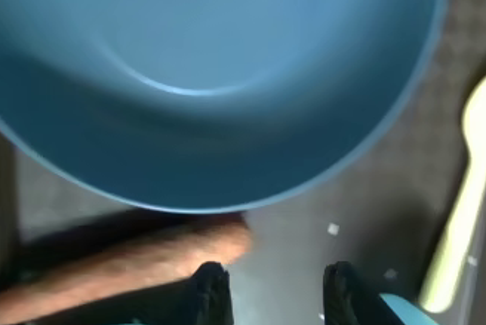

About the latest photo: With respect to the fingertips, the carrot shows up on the left side of the frame.
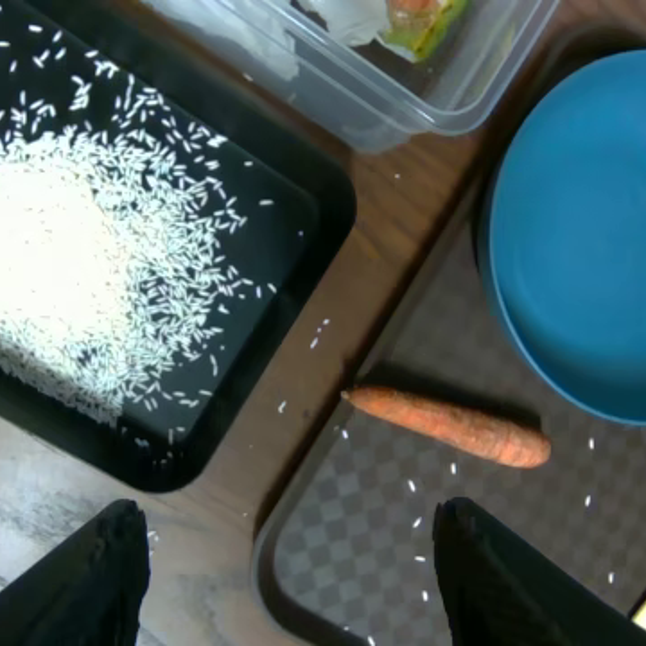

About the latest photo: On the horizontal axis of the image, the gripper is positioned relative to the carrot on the left.
